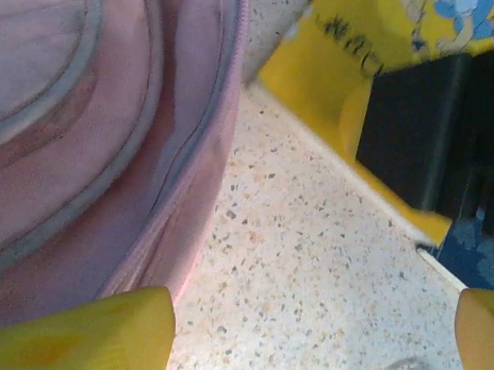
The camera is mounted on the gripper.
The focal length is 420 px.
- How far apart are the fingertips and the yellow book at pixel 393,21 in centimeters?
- 19.5 centimetres
